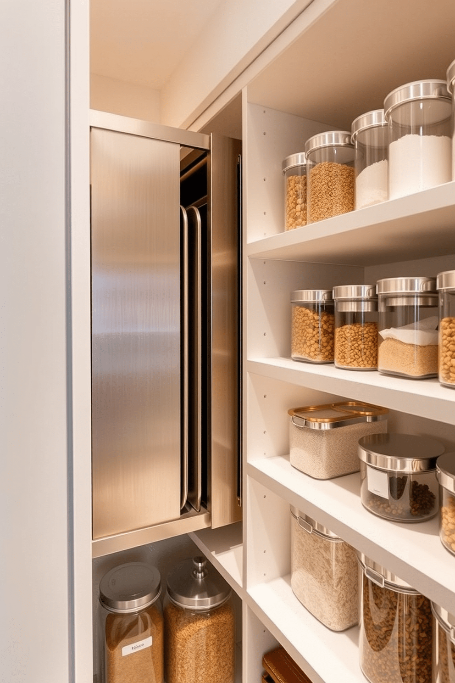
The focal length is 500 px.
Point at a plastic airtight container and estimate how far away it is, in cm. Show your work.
Location: (323, 572)
Edge pixels: (292, 505), (345, 628)
Span in pixels = sqrt((345 - 292)^2 + (628 - 505)^2) = 134 px
True span ≈ 26.7 cm
Distance = focal length * true span / span in pixels = 500 * 26.7 / 134 = 99.6 cm
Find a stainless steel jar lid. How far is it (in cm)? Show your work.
Location: (400, 452)
Edge pixels: (358, 449), (441, 454)
Span in pixels = sqrt((441 - 358)^2 + (454 - 449)^2) = 83 px
True span ≈ 15.0 cm
Distance = focal length * true span / span in pixels = 500 * 15.0 / 83 = 90.4 cm
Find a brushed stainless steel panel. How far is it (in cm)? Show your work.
Location: (135, 330)
Edge pixels: (132, 135), (135, 528)
Span in pixels = sqrt((135 - 132)^2 + (528 - 135)^2) = 393 px
True span ≈ 85.7 cm
Distance = focal length * true span / span in pixels = 500 * 85.7 / 393 = 109.0 cm
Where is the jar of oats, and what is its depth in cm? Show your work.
Location: (330, 175)
Edge pixels: (327, 217), (332, 130)
Span in pixels = sqrt((332 - 327)^2 + (217 - 130)^2) = 87 px
True span ≈ 16.5 cm
Distance = focal length * true span / span in pixels = 500 * 16.5 / 87 = 94.8 cm
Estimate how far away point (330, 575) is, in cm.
97.2
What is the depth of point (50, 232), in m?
0.532
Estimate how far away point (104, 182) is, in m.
1.041
